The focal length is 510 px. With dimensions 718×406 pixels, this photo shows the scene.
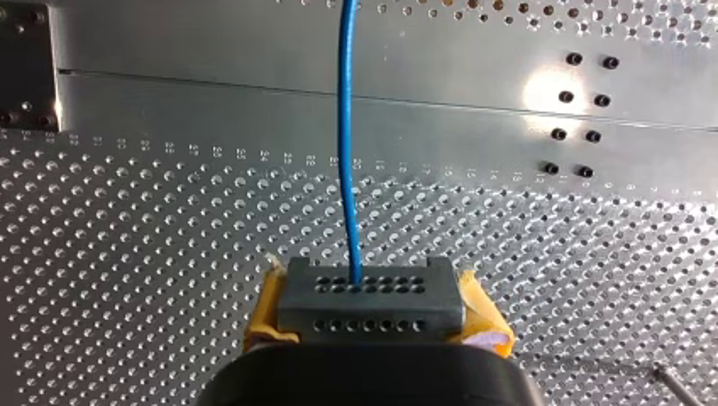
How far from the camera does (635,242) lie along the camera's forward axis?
0.463 m

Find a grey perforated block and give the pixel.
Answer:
(370, 296)

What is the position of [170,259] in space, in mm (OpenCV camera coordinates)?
(-175, 39, 467)

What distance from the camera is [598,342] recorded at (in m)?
0.495

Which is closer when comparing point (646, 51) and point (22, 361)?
point (646, 51)

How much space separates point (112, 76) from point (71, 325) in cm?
23.9

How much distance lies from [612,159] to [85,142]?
44.9 centimetres

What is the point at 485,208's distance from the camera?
453mm

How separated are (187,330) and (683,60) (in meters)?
0.496

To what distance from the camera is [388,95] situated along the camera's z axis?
42.3 cm

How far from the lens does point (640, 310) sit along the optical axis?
484mm

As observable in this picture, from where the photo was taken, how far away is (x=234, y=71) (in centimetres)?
41.7

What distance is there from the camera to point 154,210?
45.2 cm

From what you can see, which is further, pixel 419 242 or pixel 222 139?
pixel 419 242

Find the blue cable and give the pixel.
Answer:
(344, 127)

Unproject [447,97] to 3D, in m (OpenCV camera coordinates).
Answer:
(0.072, -0.100, 0.424)

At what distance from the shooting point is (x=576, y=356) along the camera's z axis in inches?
19.63

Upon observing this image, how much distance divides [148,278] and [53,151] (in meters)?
0.135
